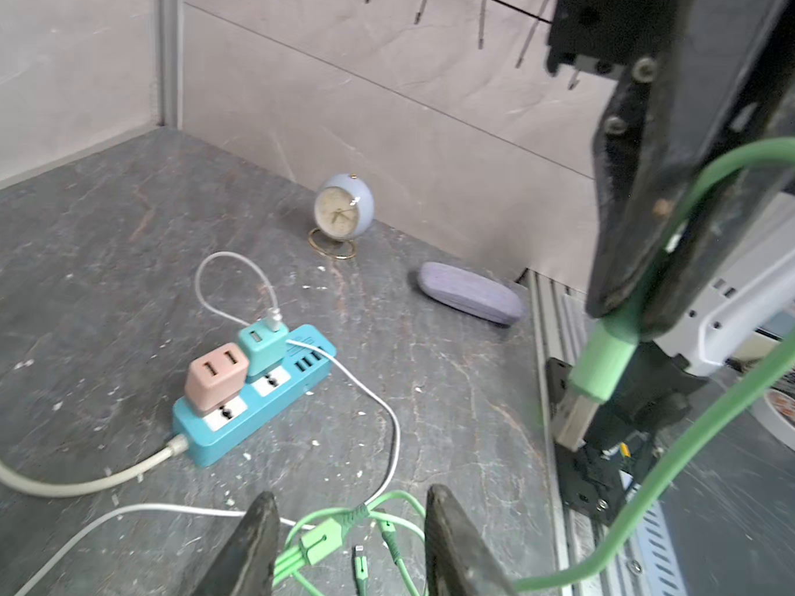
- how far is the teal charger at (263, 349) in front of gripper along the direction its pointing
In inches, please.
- Roughly 8.4 inches.
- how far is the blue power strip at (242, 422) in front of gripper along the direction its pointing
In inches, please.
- Roughly 7.2 inches.
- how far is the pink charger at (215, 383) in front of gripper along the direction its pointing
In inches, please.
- Roughly 6.7 inches.
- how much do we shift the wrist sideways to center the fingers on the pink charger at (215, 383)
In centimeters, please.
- About 10.3 centimeters left, I think.
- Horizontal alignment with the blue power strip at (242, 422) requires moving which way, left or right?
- Left, as far as I can tell.
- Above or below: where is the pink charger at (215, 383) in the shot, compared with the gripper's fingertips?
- In the shot, the pink charger at (215, 383) is above the gripper's fingertips.
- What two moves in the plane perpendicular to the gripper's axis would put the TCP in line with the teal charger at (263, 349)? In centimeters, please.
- It's 7.5 centimeters left and 10.1 centimeters down in the gripper's frame.
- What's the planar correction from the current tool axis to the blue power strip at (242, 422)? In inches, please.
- Shift 3.6 inches left and 5.9 inches down.
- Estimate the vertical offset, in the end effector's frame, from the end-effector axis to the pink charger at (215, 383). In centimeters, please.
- The TCP, moving up or down in the end effector's frame to center on the pink charger at (215, 383), needs to go 10.1 centimeters down.
